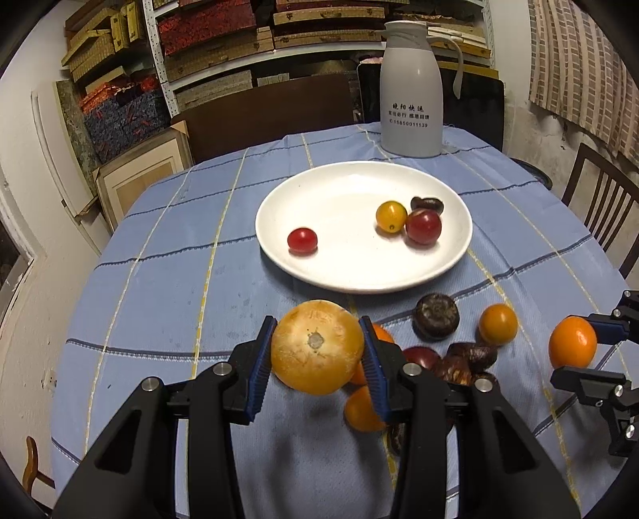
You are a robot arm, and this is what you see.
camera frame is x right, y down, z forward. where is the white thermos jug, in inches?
(7.0, -12.0, 14.2)
